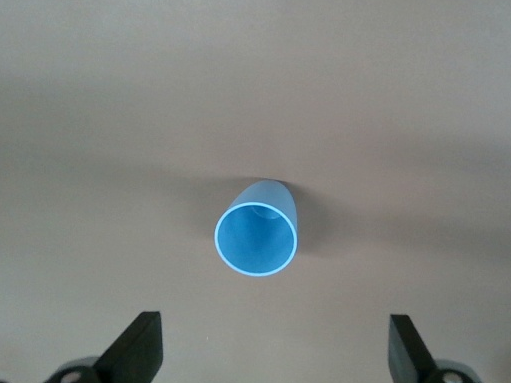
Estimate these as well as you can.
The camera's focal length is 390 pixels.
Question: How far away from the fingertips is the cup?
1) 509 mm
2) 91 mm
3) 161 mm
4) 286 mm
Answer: 4)

